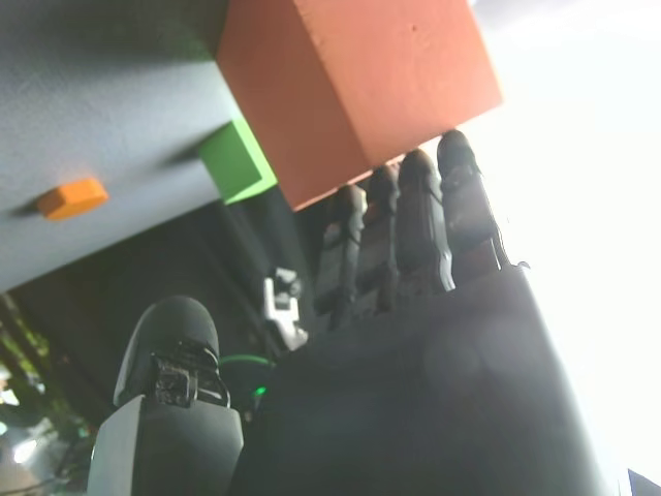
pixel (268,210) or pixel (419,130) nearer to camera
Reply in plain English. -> Pixel (419,130) is nearer.
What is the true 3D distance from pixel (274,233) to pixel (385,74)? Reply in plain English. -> Just about 0.706 m.
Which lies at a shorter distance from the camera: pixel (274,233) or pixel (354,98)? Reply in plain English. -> Pixel (354,98) is closest.
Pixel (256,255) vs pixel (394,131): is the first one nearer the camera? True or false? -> false
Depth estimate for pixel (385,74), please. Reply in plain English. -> About 0.146 m.
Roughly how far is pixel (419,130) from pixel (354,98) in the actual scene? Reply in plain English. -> The distance is about 0.032 m.
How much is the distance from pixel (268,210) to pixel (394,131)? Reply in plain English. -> Somewhere around 0.707 m.
